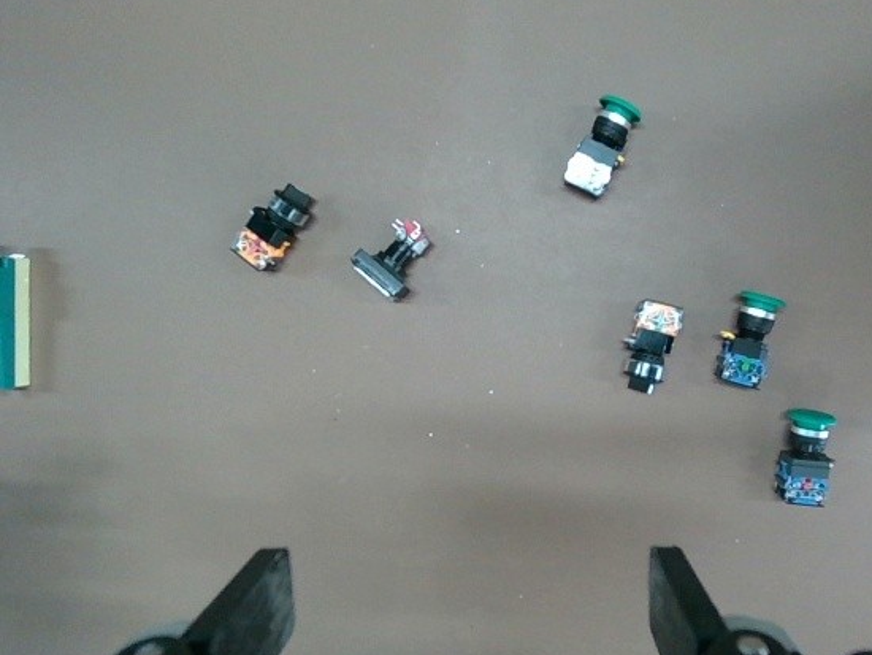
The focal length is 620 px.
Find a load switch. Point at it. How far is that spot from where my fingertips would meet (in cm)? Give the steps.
Where the fingertips would meet: pixel (470, 570), depth ≈ 16.4 cm
Load switch: pixel (18, 321), depth ≈ 55.1 cm
Ahead = object depth - fingertip depth = 55.1 - 16.4 = 38.7 cm
Right of the fingertips ≈ -43.6 cm
Down from the fingertips ≈ -8.3 cm
Total distance = √(ahead² + right² + down²) = √(38.7² + (-43.6)² + (-8.3)²) = 58.9 cm
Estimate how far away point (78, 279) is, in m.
0.56
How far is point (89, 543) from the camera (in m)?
0.58
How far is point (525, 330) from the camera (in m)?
0.54
